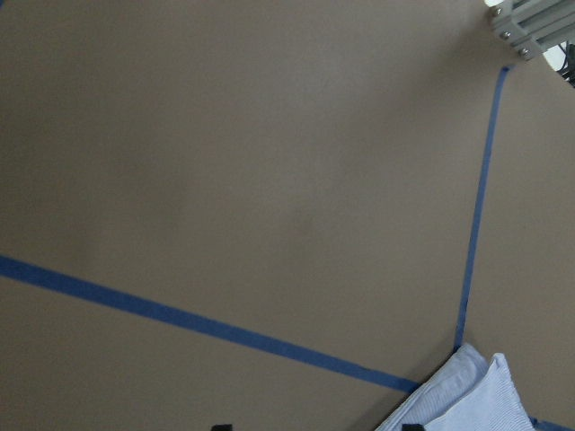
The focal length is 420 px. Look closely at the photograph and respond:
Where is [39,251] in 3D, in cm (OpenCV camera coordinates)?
(-13.2, 1.8, 22.1)

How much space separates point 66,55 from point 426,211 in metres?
0.291

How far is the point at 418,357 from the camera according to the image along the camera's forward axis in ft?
1.102

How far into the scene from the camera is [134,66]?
0.258 meters

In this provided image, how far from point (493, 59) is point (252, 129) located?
0.997ft

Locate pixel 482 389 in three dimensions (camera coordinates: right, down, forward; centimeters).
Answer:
(16.6, 14.7, 35.6)

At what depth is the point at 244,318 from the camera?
27.2 centimetres

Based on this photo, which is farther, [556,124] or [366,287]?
[556,124]

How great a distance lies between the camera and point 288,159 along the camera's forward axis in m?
0.304

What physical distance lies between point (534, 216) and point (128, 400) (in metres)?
0.420

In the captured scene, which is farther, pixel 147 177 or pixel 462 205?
pixel 462 205

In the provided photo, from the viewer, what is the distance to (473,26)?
0.432m

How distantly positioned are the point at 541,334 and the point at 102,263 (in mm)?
415

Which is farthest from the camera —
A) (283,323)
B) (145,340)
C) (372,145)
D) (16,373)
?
(372,145)

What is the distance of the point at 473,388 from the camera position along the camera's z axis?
352 mm

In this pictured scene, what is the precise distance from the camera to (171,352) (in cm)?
24.7

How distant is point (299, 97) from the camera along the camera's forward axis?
0.316 metres

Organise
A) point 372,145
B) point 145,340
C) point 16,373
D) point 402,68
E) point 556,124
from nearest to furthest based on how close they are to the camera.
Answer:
1. point 16,373
2. point 145,340
3. point 372,145
4. point 402,68
5. point 556,124

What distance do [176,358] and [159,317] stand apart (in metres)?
0.027

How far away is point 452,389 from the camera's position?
0.346m

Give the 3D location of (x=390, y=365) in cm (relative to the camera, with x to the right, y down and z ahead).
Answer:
(7.9, 11.4, 32.1)

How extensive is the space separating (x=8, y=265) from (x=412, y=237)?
0.933 feet

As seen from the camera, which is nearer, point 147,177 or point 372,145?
point 147,177
